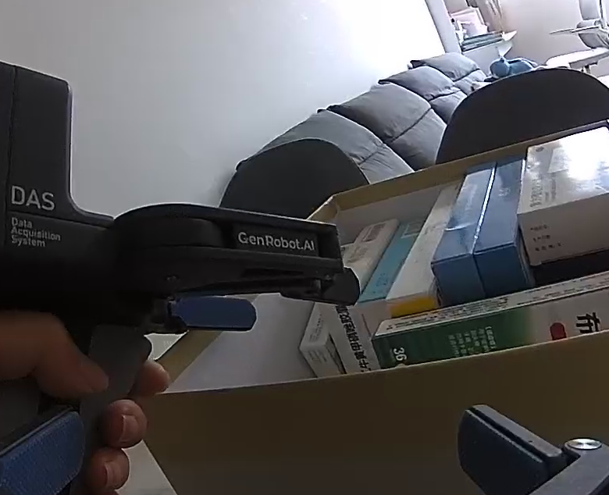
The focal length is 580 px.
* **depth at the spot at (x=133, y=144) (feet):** 4.3
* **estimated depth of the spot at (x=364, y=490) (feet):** 0.7
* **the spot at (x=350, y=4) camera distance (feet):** 8.4
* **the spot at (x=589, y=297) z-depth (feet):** 0.8
